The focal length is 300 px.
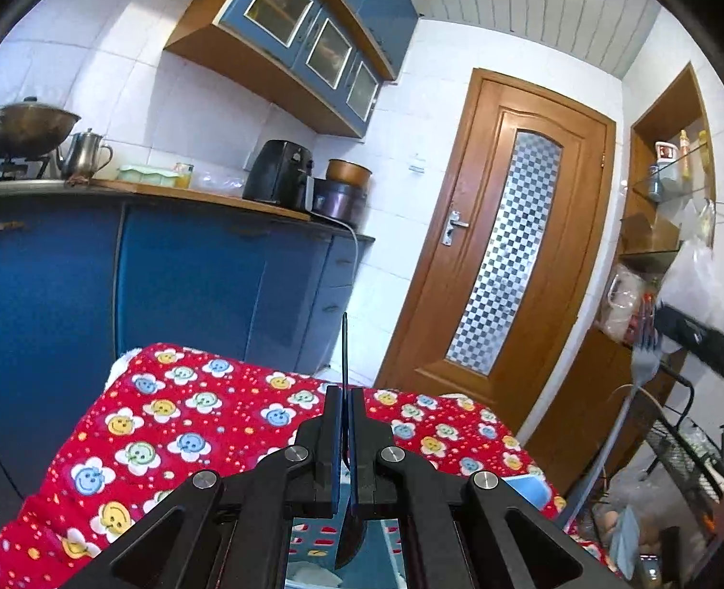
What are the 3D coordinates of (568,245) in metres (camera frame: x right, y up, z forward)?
(1.014, 0.262, 1.189)

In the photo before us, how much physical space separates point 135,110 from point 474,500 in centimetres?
117.3

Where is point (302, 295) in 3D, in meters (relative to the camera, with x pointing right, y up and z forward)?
(-0.231, -0.002, 1.132)

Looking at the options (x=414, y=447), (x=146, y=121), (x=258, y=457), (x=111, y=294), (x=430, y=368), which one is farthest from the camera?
(x=430, y=368)

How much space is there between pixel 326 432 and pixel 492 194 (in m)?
1.493

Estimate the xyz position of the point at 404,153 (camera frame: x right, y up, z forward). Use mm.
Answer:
(229, 753, 1442)

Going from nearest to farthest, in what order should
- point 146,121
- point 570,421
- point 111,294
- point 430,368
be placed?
point 111,294 → point 146,121 → point 570,421 → point 430,368

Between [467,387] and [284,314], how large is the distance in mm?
1006

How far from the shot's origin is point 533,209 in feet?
4.100

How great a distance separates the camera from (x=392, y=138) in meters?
1.453

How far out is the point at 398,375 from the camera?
1562 millimetres

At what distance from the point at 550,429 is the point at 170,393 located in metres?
1.473

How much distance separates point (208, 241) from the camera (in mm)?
621

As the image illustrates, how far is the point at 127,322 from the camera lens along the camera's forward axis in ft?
1.541

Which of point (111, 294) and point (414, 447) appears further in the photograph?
point (111, 294)

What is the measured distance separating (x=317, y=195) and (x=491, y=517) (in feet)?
4.642

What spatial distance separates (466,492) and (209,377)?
34.8cm

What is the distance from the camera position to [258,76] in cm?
86.3

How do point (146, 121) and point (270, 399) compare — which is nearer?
point (270, 399)

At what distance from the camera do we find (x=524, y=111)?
1179 millimetres

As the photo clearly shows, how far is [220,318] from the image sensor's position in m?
0.752

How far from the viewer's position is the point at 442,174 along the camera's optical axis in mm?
1390
